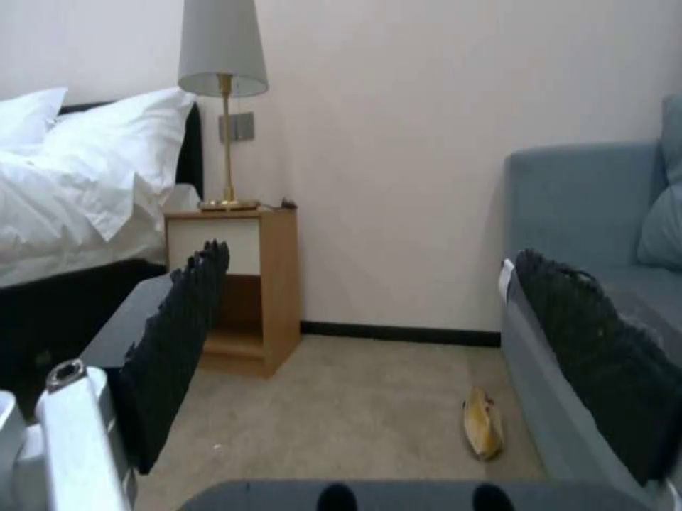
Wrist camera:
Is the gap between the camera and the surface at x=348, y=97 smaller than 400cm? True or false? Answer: True
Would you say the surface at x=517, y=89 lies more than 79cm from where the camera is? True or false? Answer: True
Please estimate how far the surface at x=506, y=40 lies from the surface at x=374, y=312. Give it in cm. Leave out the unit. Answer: 92.5
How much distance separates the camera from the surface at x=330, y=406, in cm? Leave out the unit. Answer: 103.7
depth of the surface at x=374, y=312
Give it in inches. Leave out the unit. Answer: 57.9
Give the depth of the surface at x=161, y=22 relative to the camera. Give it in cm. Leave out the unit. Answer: 157.1
